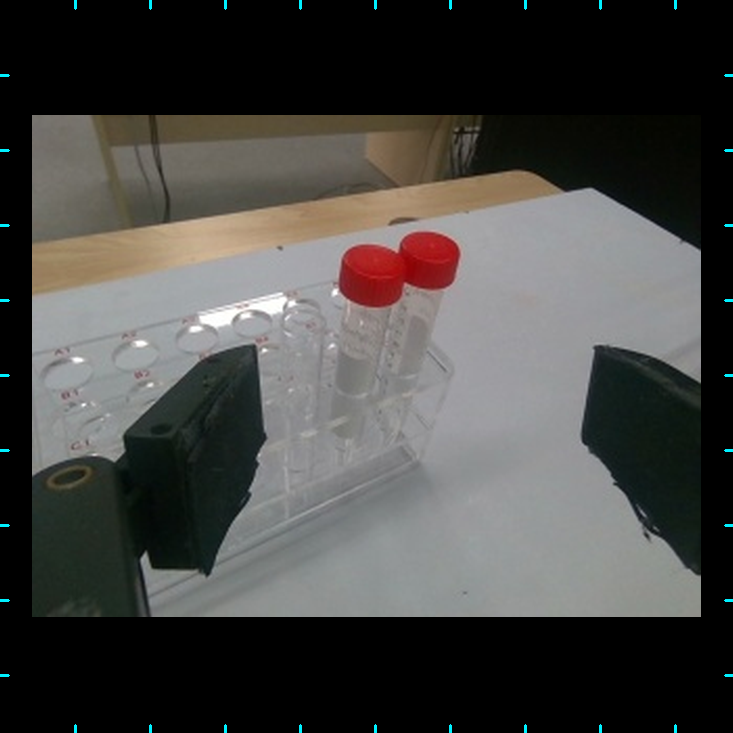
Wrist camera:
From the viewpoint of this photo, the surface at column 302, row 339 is 19.7 cm away.
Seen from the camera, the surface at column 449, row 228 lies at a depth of 42.8 cm.
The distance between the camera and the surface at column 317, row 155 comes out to 224.3 cm.
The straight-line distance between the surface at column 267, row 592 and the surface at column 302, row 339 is 10.8 cm.
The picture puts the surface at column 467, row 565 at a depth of 20.7 cm.
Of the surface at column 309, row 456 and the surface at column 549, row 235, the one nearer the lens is the surface at column 309, row 456.
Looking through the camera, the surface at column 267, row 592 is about 19.0 cm away.
